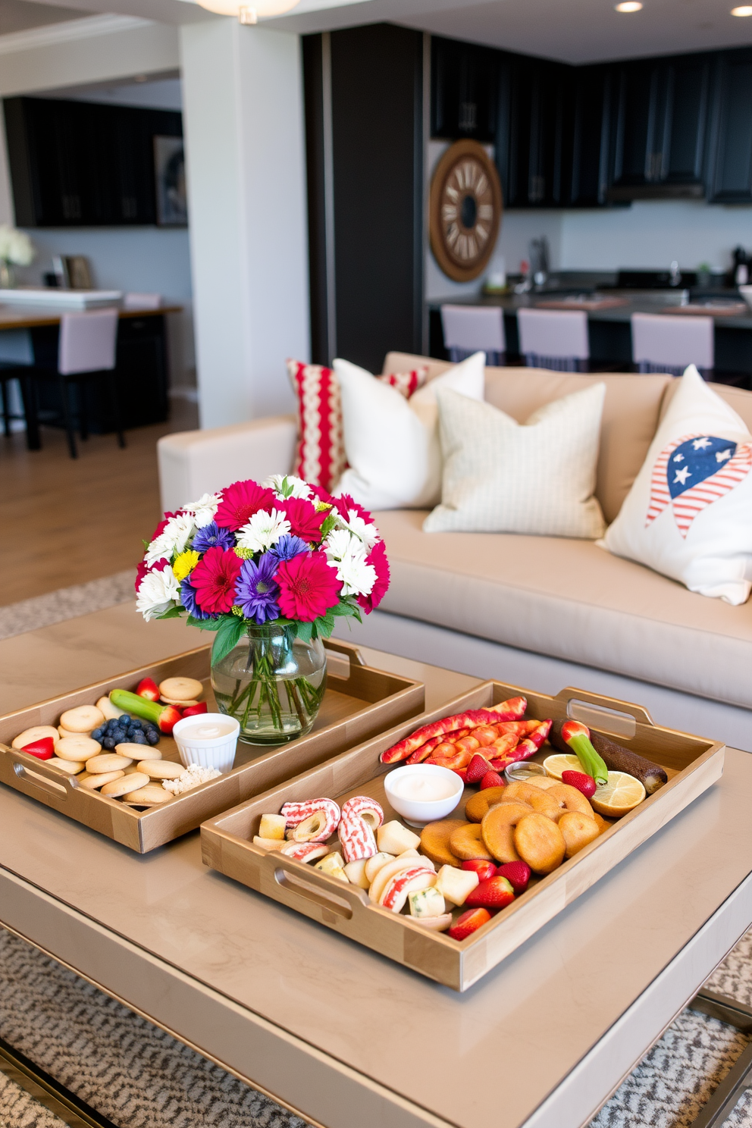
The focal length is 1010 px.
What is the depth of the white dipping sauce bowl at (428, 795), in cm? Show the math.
Edge pixels: (383, 786), (464, 786)
Actual span ≈ 11.1 cm
Span in the image = 464 - 383 = 81 px
Depth = focal length * actual span / span in the image = 1010 * 11.1 / 81 = 138.4 cm
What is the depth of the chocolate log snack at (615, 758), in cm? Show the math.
Edge pixels: (552, 724), (664, 783)
Actual span ≈ 18.8 cm
Span in the image = sqrt((664 - 552)^2 + (783 - 724)^2) = 127 px
Depth = focal length * actual span / span in the image = 1010 * 18.8 / 127 = 149.5 cm
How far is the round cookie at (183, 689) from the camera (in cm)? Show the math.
Edge pixels: (159, 688), (202, 692)
Actual span ≈ 7.6 cm
Span in the image = sqrt((202 - 159)^2 + (692 - 688)^2) = 43 px
Depth = focal length * actual span / span in the image = 1010 * 7.6 / 43 = 178.5 cm
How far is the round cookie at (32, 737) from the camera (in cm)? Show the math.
Edge pixels: (11, 741), (58, 731)
Actual span ≈ 7.6 cm
Span in the image = sqrt((58 - 11)^2 + (741 - 731)^2) = 48 px
Depth = focal length * actual span / span in the image = 1010 * 7.6 / 48 = 159.9 cm
